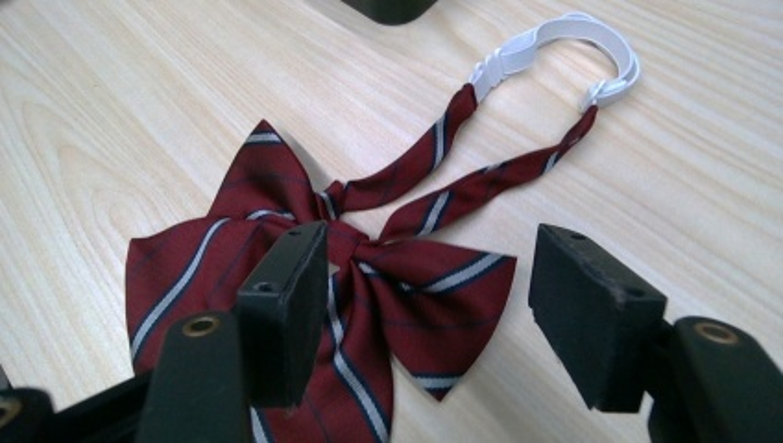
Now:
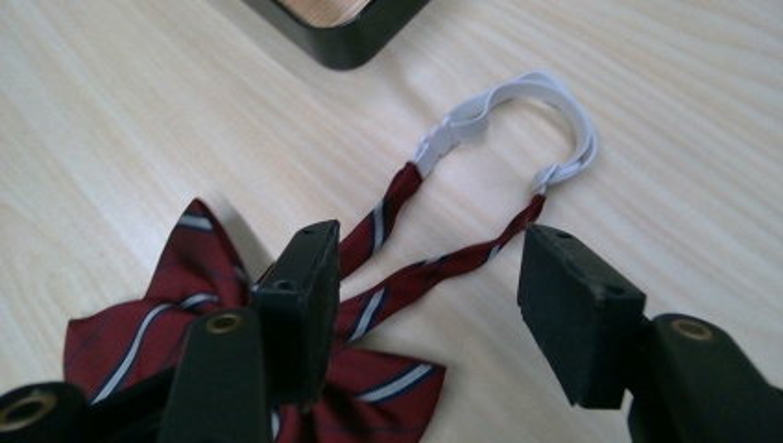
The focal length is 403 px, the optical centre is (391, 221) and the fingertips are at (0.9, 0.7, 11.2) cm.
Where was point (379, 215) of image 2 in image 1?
[440, 129]
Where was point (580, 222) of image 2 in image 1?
[629, 139]
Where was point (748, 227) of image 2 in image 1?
out of view
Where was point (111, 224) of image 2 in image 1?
[174, 157]
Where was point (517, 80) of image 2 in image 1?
[561, 18]
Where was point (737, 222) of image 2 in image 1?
[782, 132]
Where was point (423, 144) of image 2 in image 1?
[478, 71]
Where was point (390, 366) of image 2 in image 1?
[461, 255]
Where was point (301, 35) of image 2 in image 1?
out of view
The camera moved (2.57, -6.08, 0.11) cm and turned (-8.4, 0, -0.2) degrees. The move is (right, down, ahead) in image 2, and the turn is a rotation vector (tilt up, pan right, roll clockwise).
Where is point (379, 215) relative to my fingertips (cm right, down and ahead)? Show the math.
In image 1: (440, 129)
Lens distortion: small
Without the rotation = (440, 129) rotated by (8.4, 0, 0.2) degrees = (443, 64)
Disparity in y = 64 - 215 = -151 px
Pixels from centre = 64 - 221 = -157 px
Depth = (focal length * move down - pixels from centre * move ahead) / disparity = (403 * (-6.08) - (-157) * 0.11) / (-151) = (-2450.24 - (-17.27)) / (-151) = -2432.97 / (-151) = 16.1 cm
Right of the camera = (x - centre x) * depth / focal length = (379 - 391) * 16.1 / 403 = -0.5 cm
Down from the camera = (y - centre y) * depth / focal length = (215 - 221) * 16.1 / 403 = -0.2 cm
From the fingertips = (right, down, depth) - fingertips = (-0.5, -0.2, 16.1) - (0.9, 0.7, 11.2) = (-1.4, -0.9, 4.9) cm
Between the fingers? no
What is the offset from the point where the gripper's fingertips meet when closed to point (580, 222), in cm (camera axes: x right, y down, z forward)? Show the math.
In image 1: (629, 139)
Lens distortion: small
Without the rotation = (629, 139) rotated by (8.4, 0, 0.2) degrees = (639, 76)
Disparity in y = 76 - 222 = -146 px
Pixels from centre = 76 - 221 = -145 px
Depth = (focal length * move down - pixels from centre * move ahead) / disparity = (403 * (-6.08) - (-145) * 0.11) / (-146) = (-2450.24 - (-15.95)) / (-146) = -2434.29 / (-146) = 16.7 cm
Right of the camera = (x - centre x) * depth / focal length = (580 - 391) * 16.7 / 403 = 7.8 cm
Down from the camera = (y - centre y) * depth / focal length = (222 - 221) * 16.7 / 403 = 0.0 cm
From the fingertips = (right, down, depth) - fingertips = (7.8, 0.0, 16.7) - (0.9, 0.7, 11.2) = (6.9, -0.7, 5.5) cm
Between the fingers? no
